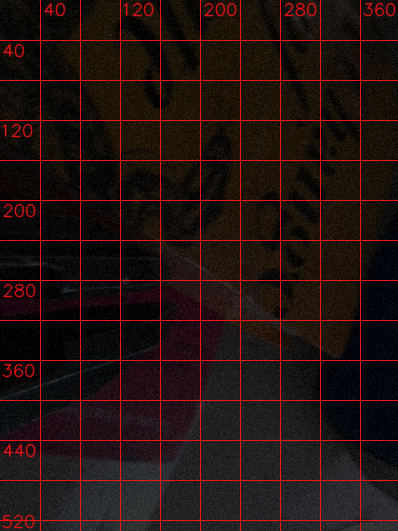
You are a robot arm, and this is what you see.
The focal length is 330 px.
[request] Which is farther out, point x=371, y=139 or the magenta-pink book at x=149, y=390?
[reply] point x=371, y=139
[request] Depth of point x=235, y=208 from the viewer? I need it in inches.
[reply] about 4.4 inches
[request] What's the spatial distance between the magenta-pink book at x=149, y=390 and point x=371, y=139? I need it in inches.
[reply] about 6.2 inches
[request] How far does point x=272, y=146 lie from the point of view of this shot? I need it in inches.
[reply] about 4.9 inches
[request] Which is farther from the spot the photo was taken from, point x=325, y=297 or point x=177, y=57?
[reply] point x=325, y=297
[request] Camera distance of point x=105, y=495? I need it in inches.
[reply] about 4.5 inches
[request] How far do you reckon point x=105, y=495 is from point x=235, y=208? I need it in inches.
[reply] about 4.4 inches
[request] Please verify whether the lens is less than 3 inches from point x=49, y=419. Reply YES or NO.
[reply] NO
